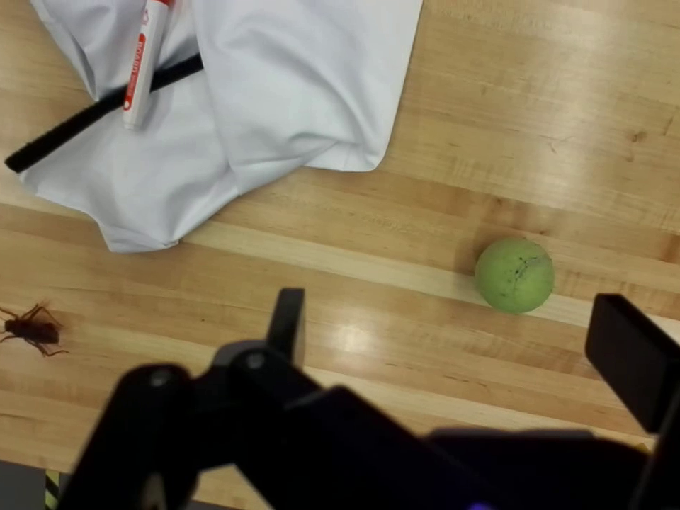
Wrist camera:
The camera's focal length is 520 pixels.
Would you say pixel 39,40 lies more than 30 in from where the camera is?
No.

Work out how far pixel 110,237 is from the camera's viewpoint. Give it in inches. Digits only.
17.8

Does the camera see pixel 528,56 from a shorter distance than pixel 7,426?
Yes.

distance from camera to pixel 346,372? Give it in inches. Digits only.
20.7

